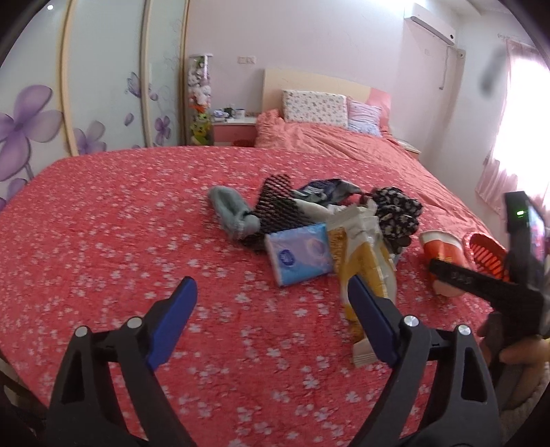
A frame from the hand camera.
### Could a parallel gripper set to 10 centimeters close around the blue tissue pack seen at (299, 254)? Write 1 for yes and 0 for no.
1

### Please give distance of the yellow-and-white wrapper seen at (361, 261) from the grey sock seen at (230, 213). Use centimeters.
14.0 centimeters.

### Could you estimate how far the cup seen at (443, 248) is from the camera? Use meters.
0.199 meters.

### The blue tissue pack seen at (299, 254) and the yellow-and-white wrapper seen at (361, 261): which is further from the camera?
The blue tissue pack.

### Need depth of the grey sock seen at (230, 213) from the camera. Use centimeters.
22.5 centimeters.

